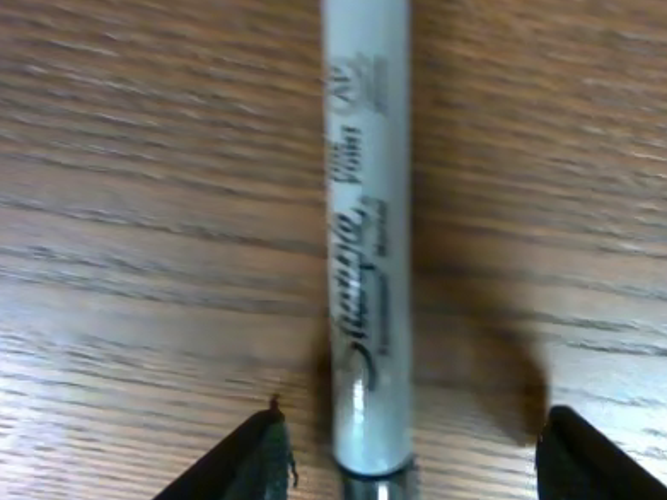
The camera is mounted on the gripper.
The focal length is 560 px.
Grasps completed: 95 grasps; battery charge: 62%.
Q1. The spot at x=106, y=258 — depth (cm)?
A1. Depth: 9.5 cm.

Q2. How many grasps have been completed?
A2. A total of 95 grasps have been completed.

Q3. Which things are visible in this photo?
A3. A pale marker, a brown wooden surface and two dark gripper tips are visible.

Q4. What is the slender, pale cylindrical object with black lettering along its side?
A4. It is a marker.

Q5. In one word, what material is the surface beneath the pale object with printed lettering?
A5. Wood

Q6. Pick the farther one: the spot at x=650, y=202 or the spot at x=28, y=456.
A6. the spot at x=28, y=456

Q7. If you measured straight from the white marker at x=367, y=224 to the spot at x=154, y=193 with a ruler, what would you get (cm)?
A7. approx 3.6 cm

Q8. does the white marker at x=367, y=224 sit further than 10 cm away from the lens
A8. No.

